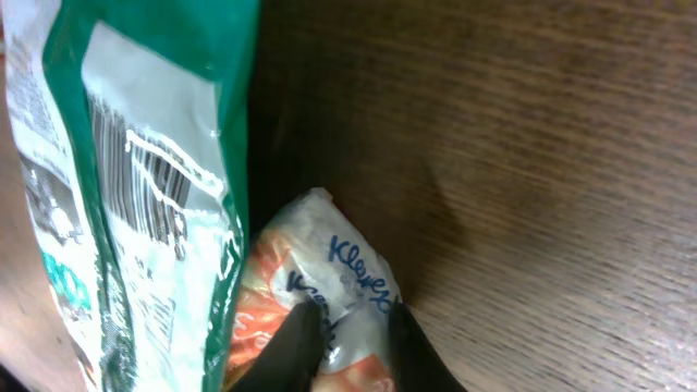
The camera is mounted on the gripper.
How far away from the viewer does the spot at (80, 374) sit, in inches? Use a full sentence.
Relative to the camera, the spot at (80, 374) sits at a depth of 10.7 inches.
Tell me the distance between the camera and the spot at (163, 294). Report lengths in inches. Use a full sentence.
The range from the camera to the spot at (163, 294) is 3.9 inches.
Find the distance between the spot at (386, 45) and the camera. Report lengths in inches. Use a full sentence.
The spot at (386, 45) appears at a camera distance of 3.0 inches.
